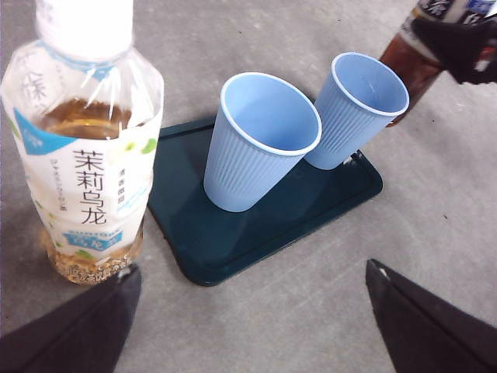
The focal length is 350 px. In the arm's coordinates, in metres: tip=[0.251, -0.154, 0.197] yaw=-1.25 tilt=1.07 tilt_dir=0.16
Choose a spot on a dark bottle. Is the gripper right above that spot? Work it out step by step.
Dark bottle: pixel (404, 62)
Where the gripper would land: below the picture
Offset right in the picture: about 0.182 m
Offset up in the picture: about 0.291 m
Picture right, in the arm's axes = (cos(yaw), sin(yaw)) = (cos(-1.25), sin(-1.25)) = (0.315, -0.949)
Picture up, in the arm's axes = (-sin(yaw), cos(yaw)) = (0.949, 0.315)
Move = offset right * picture right + offset up * picture up = 0.182 * (0.315, -0.949) + 0.291 * (0.949, 0.315) = (0.333, -0.081) m
Target = tip + move = (0.251, -0.154) + (0.333, -0.081) = (0.584, -0.235) m
Distance to move = sqrt(0.333^2 + (-0.081)^2) = 0.343 m
Lined up (within 0.02 m)? 0.343 >= 0.02, so no
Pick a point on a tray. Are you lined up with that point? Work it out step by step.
Tray: pixel (202, 249)
Where the gripper would land: below the picture
Offset right in the picture: about 0.001 m
Offset up in the picture: about 0.097 m
Picture right, in the arm's axes = (cos(yaw), sin(yaw)) = (cos(-1.25), sin(-1.25)) = (0.315, -0.949)
Picture up, in the arm's axes = (-sin(yaw), cos(yaw)) = (0.949, 0.315)
Move = offset right * picture right + offset up * picture up = 0.001 * (0.315, -0.949) + 0.097 * (0.949, 0.315) = (0.092, 0.030) m
Target = tip + move = (0.251, -0.154) + (0.092, 0.030) = (0.343, -0.124) m
Distance to move = sqrt(0.092^2 + 0.030^2) = 0.097 m
Lined up (within 0.02 m)? 0.097 >= 0.02, so no
